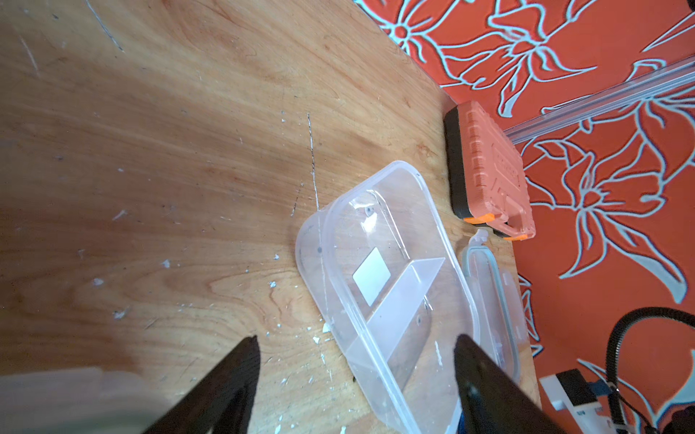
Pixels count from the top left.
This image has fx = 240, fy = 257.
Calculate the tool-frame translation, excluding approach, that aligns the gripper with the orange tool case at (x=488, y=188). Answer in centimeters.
right by 20.8; down by 5.2

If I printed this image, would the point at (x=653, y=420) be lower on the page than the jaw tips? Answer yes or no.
yes

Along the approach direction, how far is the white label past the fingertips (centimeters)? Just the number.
12.8

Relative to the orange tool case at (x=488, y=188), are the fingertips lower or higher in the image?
lower

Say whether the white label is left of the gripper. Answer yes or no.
no

